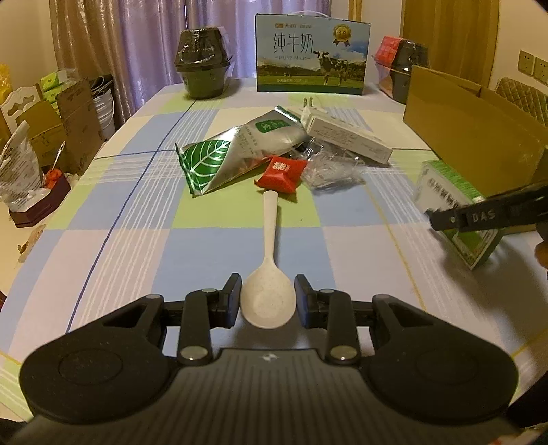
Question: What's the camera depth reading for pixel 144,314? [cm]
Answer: About 7.8 centimeters.

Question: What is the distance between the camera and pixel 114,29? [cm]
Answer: About 97.5 centimeters.

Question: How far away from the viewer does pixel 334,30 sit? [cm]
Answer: About 45.6 centimeters.

